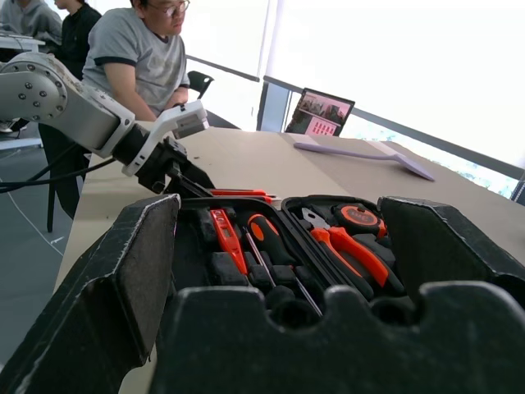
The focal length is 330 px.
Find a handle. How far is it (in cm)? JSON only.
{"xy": [267, 237], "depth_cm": 32.3}
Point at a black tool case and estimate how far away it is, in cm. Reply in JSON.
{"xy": [449, 336], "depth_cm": 4.3}
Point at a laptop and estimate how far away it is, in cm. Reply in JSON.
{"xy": [321, 114], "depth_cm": 117.8}
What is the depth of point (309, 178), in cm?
57.5
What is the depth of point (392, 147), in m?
0.892
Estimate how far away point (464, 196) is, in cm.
63.4
